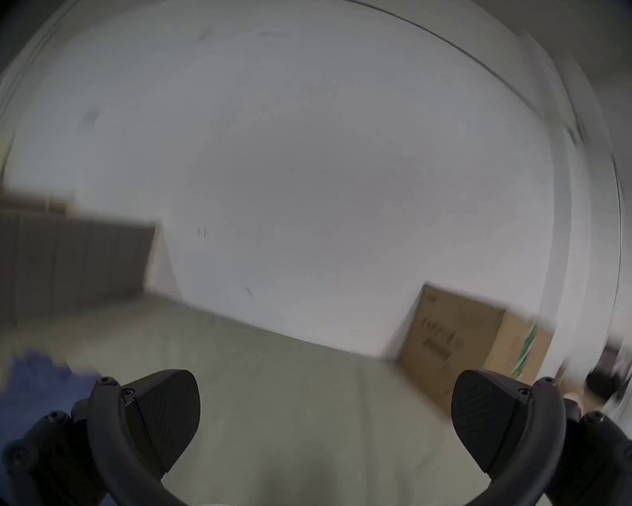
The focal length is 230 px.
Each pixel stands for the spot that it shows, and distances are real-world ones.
Measure the straight-line distance from pixel (158,112) to pixel (279,204). Answer in a sentence.
The 3D distance between pixel (158,112) and pixel (279,204) comes to 104.6 centimetres.
depth from camera for pixel (158,112)
Answer in a sentence.
The distance between the camera and pixel (158,112) comes out to 103.8 centimetres.
50 centimetres: is pixel (323,250) farther than that from the camera? Write 1 for yes and 0 for no.
1
How far away does pixel (427,262) sit from the point where this was shot? Answer in a sentence.
Pixel (427,262) sits 121.5 centimetres from the camera.
How far does the camera sit from pixel (244,228)? Answer in a sentence.
The range from the camera to pixel (244,228) is 112.5 centimetres.
Depth estimate for pixel (279,204), please. Answer in a sentence.
Along the camera's viewing axis, pixel (279,204) is 114.3 centimetres out.
Not the pixel distance, the real one: how far is pixel (300,195) from pixel (323,250)? Tell me briefly.
Straight-line distance, pixel (300,195) to pixel (323,250): 30.6 centimetres.
